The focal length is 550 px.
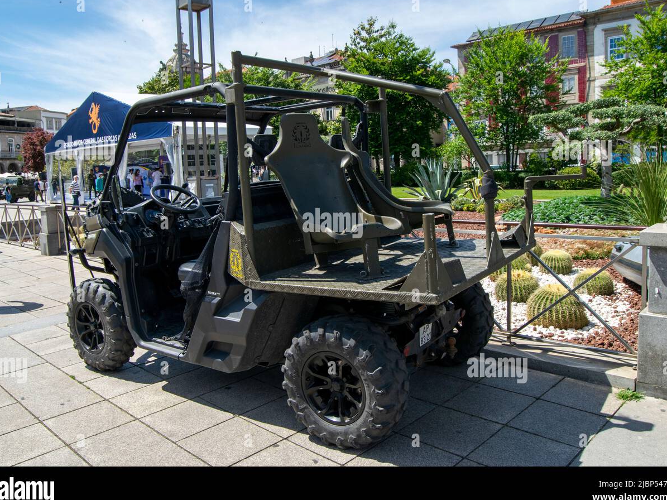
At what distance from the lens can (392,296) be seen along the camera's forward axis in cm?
308

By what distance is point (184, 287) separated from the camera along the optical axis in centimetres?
413

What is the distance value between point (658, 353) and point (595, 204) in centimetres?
631

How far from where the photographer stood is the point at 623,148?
1597cm

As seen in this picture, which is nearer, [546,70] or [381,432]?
[381,432]

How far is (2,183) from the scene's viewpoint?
4995 centimetres

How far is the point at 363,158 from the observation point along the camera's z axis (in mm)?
4621

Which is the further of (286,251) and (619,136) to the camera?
(619,136)

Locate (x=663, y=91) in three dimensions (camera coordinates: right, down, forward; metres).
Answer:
(14.04, -6.73, 23.39)

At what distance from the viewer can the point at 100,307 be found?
486 cm

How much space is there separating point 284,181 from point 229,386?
1.99 metres

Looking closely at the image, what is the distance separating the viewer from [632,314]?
228 inches

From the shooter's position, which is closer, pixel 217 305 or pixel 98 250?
pixel 217 305

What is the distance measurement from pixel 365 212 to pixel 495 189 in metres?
1.10

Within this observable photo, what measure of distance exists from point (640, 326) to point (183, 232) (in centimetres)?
397

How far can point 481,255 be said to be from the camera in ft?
14.1

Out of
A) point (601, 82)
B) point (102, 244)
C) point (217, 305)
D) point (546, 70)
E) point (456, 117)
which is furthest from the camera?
point (601, 82)

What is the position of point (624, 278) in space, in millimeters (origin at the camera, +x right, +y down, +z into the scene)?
(3646, 353, 6900)

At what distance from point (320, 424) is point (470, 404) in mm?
1297

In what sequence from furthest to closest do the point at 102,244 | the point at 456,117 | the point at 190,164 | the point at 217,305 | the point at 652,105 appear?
1. the point at 652,105
2. the point at 190,164
3. the point at 102,244
4. the point at 217,305
5. the point at 456,117

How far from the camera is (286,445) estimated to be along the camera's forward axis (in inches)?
146

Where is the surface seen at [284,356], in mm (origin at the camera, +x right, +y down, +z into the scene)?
(-367, 799, 4114)

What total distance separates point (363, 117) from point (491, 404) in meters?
2.65
